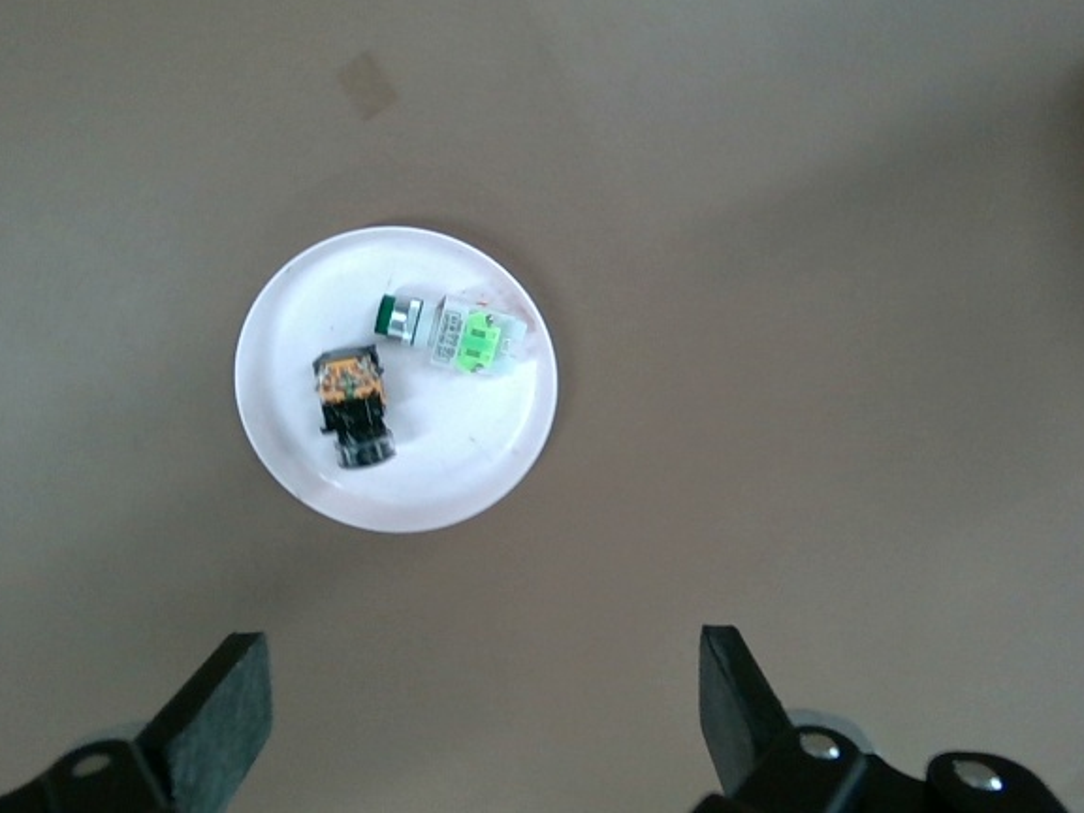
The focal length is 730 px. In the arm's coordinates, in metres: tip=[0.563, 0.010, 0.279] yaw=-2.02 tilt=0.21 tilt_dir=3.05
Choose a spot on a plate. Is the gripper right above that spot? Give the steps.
Plate: at (473, 431)
Where the gripper would land: (481, 354)
Error right in the image ≈ -0.007 m
Error up in the image ≈ -0.057 m
Image right, in the arm's axes = (cos(yaw), sin(yaw)) = (cos(-2.02), sin(-2.02)) = (-0.434, -0.901)
Image up, in the arm's axes = (-sin(yaw), cos(yaw)) = (0.901, -0.434)
Move = error right * image right + error up * image up = -0.007 * (-0.434, -0.901) + (-0.057) * (0.901, -0.434) = (-0.048, 0.031) m
Goal = tip + move = (0.563, 0.010) + (-0.048, 0.031) = (0.515, 0.041) m
Length of the move = sqrt((-0.048)^2 + 0.031^2) = 0.057 m
Lined up (within 0.02 m)? 0.057 >= 0.02, so no
